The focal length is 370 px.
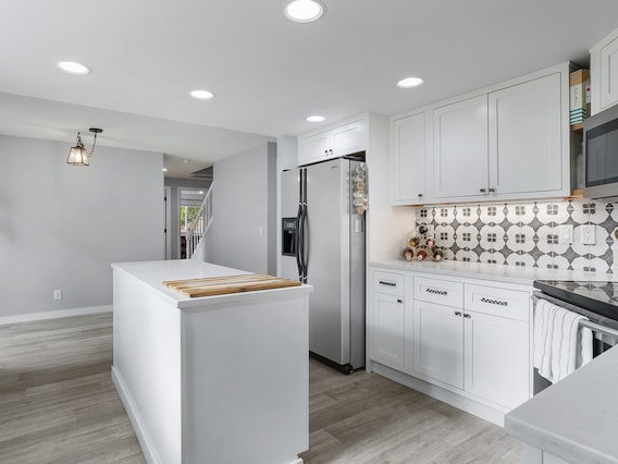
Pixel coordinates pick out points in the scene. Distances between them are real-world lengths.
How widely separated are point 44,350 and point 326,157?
3.41 m

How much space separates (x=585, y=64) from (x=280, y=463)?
111 inches

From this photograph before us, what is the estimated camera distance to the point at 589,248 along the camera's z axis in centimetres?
249

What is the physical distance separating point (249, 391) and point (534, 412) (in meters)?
1.43

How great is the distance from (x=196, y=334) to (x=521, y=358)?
73.6 inches

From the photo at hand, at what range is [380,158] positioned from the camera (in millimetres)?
3285

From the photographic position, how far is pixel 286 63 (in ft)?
7.49

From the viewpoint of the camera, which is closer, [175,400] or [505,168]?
[175,400]

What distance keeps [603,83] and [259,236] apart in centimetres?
388

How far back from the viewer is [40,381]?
2.92m

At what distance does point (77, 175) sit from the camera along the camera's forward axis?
4935mm

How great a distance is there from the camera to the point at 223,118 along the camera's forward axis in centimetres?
341

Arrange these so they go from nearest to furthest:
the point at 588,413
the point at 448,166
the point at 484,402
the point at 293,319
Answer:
the point at 588,413 < the point at 293,319 < the point at 484,402 < the point at 448,166

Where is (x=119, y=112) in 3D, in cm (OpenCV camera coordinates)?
(-185, -116, 355)

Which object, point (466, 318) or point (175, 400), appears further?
point (466, 318)

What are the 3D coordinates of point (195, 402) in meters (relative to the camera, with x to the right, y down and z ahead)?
(-0.48, 0.72, 1.56)

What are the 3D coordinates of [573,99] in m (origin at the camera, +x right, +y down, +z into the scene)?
(1.55, -0.77, 2.26)

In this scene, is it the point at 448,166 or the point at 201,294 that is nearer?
the point at 201,294

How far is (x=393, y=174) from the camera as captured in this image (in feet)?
10.9

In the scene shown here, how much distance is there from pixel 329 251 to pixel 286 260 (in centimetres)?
65

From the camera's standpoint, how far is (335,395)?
2.74 metres

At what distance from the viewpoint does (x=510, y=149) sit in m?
2.54

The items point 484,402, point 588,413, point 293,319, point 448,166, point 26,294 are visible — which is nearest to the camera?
point 588,413
